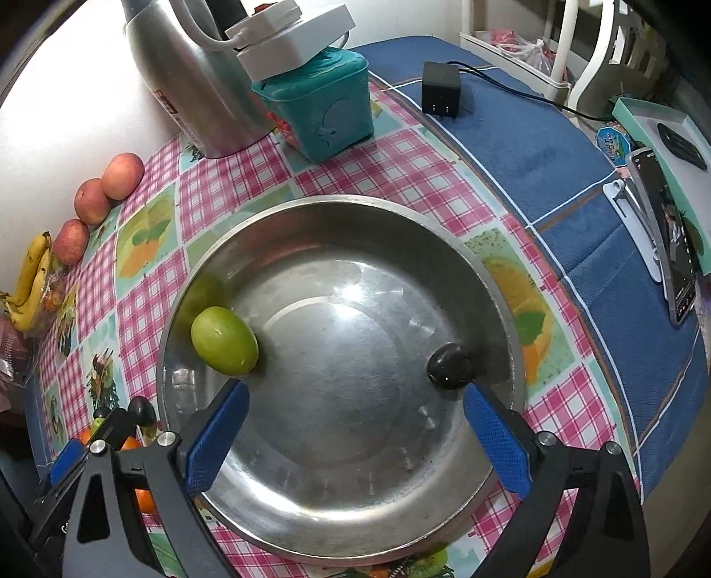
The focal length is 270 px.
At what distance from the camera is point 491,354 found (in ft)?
0.459

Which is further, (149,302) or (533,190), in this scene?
(149,302)

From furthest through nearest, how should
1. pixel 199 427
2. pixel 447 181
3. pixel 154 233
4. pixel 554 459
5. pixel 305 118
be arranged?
pixel 154 233
pixel 447 181
pixel 305 118
pixel 199 427
pixel 554 459

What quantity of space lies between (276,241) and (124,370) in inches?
8.54

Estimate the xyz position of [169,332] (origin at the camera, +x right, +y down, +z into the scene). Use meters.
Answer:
(-0.134, 0.019, 0.165)

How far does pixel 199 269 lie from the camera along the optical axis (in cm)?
17.2

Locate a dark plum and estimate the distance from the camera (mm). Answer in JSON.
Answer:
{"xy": [449, 366], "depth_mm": 143}

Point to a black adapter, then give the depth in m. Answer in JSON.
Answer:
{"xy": [441, 94], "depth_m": 0.192}

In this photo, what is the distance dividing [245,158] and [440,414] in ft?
0.972

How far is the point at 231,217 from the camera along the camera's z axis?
220 millimetres

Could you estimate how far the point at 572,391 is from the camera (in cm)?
13.8

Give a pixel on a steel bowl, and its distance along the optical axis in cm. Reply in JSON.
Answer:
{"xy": [442, 234], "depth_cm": 14.9}

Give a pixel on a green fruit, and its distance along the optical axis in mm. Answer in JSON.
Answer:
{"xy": [225, 340], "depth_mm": 153}

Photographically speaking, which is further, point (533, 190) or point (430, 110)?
point (430, 110)

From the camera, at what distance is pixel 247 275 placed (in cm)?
19.1

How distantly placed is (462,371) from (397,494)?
0.089 metres

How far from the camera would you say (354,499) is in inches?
5.72

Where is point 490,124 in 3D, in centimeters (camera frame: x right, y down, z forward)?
(13.9, -18.6, 20.7)

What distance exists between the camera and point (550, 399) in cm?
14.0

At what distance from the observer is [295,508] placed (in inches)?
5.73

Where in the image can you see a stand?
[638,235]

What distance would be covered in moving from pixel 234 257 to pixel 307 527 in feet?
0.638
